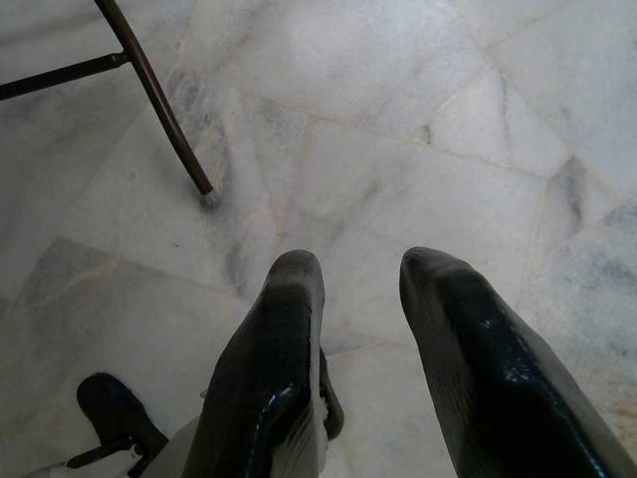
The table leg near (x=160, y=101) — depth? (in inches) 21.9 inches.
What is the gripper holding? nothing
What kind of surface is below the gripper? pale marble floor
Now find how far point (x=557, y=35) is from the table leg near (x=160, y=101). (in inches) 25.5 inches.
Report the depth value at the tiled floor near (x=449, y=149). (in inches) 26.0 inches.
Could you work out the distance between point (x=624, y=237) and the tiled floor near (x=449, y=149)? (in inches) 12.2 inches.
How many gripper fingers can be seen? two
